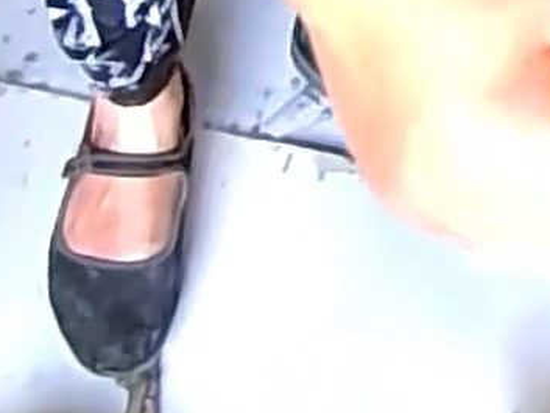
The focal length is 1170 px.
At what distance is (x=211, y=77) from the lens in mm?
934

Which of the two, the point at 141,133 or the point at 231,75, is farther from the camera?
the point at 231,75

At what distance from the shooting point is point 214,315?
86.5 cm

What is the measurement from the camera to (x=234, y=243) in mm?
891

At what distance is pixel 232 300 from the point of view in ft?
2.855

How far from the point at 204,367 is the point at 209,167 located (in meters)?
0.162

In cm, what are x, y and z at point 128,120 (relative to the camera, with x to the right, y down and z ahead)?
(-10.3, -6.0, 81.2)

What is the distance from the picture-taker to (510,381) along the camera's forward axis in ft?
2.730

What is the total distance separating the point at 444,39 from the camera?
0.888ft

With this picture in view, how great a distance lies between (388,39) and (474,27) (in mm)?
20

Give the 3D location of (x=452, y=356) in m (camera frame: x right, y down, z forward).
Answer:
(0.126, 0.107, 0.844)

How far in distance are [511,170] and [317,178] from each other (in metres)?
0.644

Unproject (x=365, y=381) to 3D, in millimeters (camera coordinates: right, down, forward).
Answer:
(64, 125, 838)

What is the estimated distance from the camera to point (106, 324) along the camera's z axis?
0.795 m

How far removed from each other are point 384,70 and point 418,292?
599 millimetres

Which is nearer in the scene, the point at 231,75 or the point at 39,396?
the point at 39,396

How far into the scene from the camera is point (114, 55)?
75.3cm

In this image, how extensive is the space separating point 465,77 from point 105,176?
58.1 centimetres

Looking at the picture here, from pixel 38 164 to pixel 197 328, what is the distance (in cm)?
18.5

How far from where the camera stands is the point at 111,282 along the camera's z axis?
806mm
